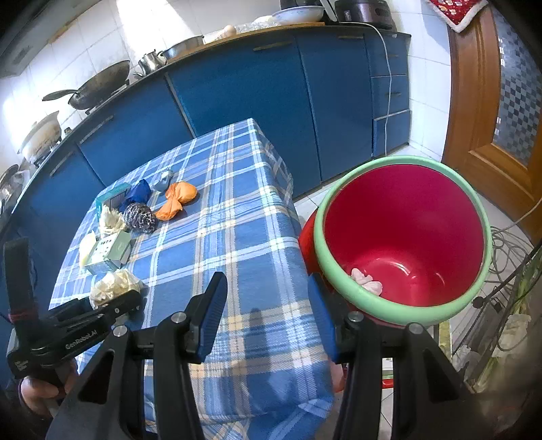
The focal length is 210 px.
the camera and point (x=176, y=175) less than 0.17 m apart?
No.
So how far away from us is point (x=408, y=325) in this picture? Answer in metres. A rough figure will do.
0.06 m.
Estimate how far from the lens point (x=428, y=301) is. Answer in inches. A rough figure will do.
12 in.
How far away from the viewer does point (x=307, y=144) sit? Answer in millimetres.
849 mm.
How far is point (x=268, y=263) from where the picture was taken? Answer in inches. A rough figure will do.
7 in.
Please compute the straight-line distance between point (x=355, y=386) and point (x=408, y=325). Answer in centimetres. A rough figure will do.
4 cm.
